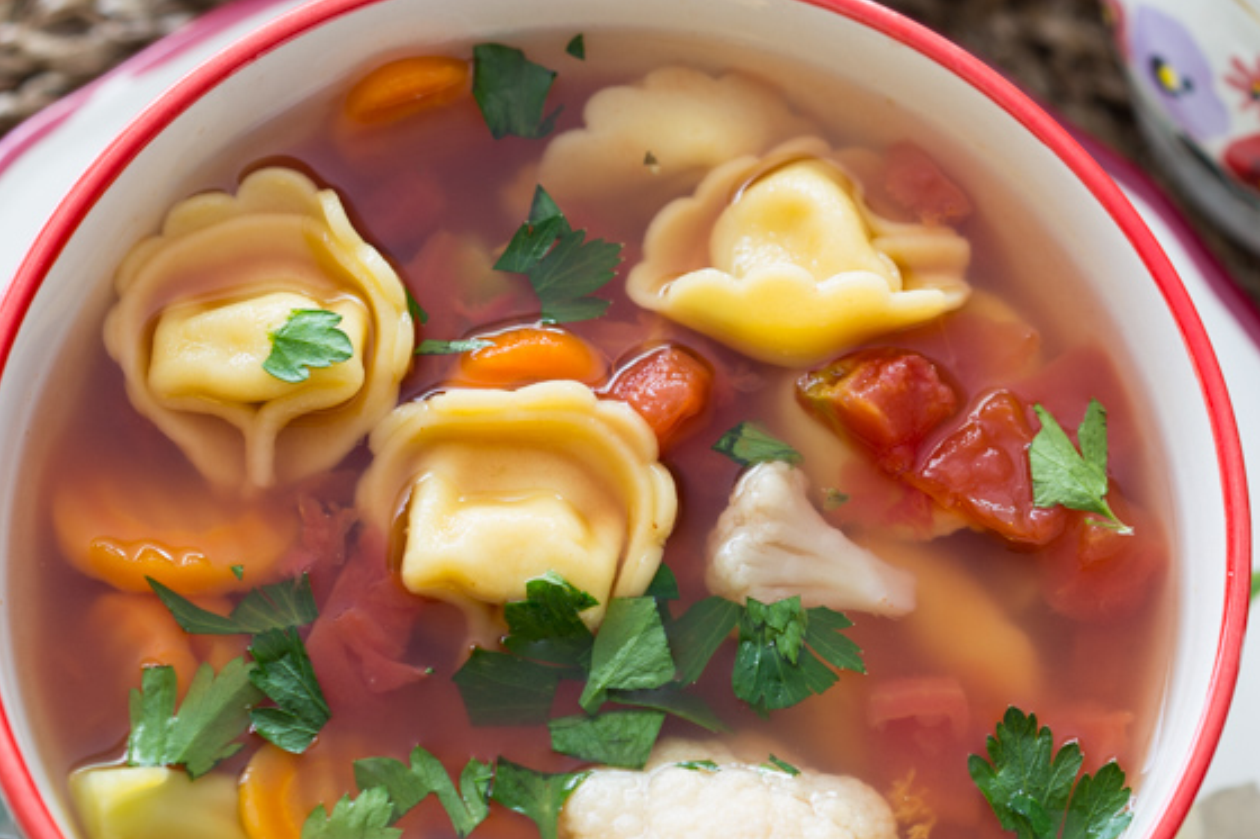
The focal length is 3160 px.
Operator: i need the depth for the cheese tortellini pasta at (793, 259)
Use centimeters.
Robot: About 36.4 cm
Operator: Taking 10 cm as the threshold, is the carrot slice at (169, 534) beyond it from the camera? Return a boolean.
Robot: True
Operator: Let me know the depth of the diced tomato chunk at (363, 626). Use centimeters.
Robot: About 34.9 cm
Operator: Depth to the spot at pixel (435, 833), please. Use centimeters.
Robot: About 34.1 cm
